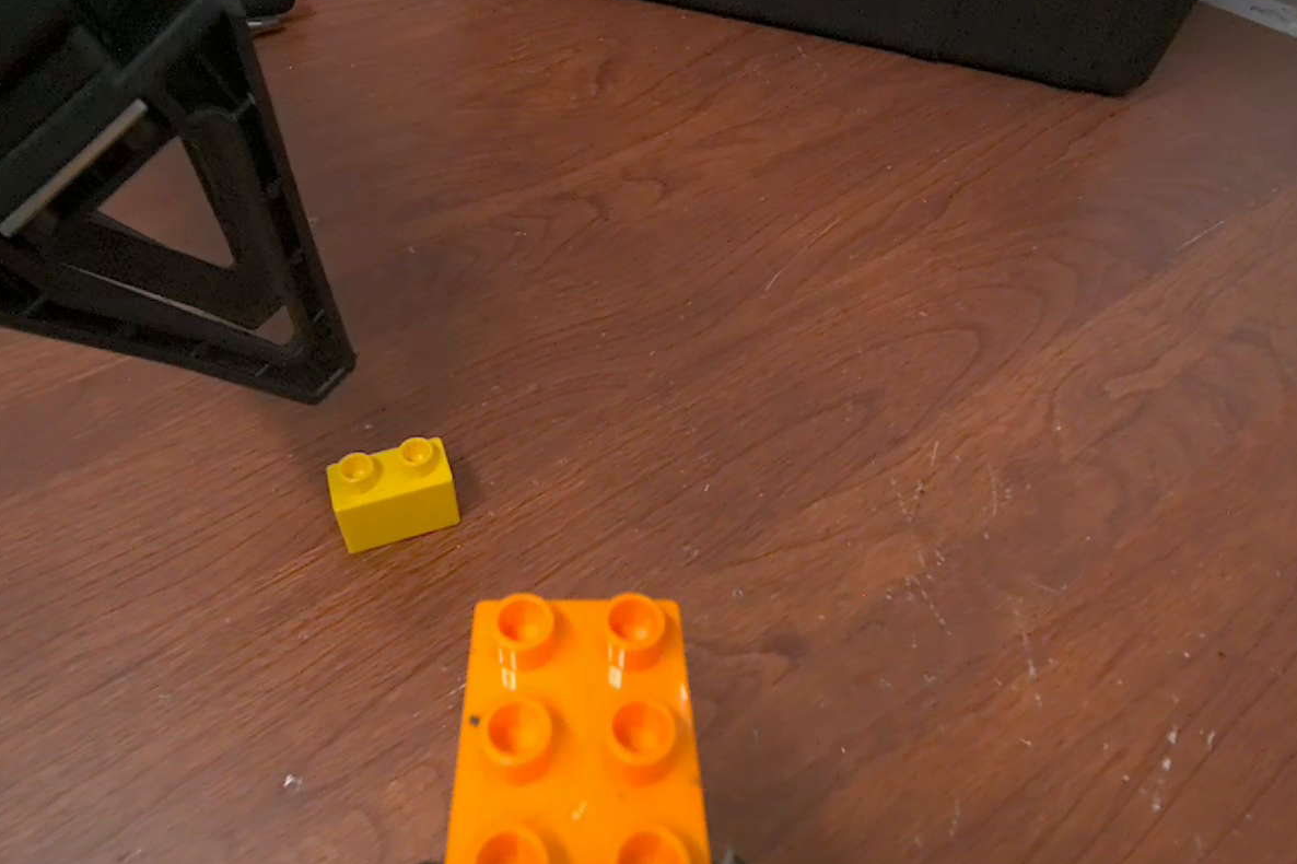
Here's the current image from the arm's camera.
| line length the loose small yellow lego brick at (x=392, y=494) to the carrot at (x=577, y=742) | 0.11 m |
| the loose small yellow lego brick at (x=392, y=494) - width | 0.03 m |
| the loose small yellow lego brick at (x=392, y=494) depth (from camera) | 0.19 m |
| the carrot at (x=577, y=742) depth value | 0.09 m |
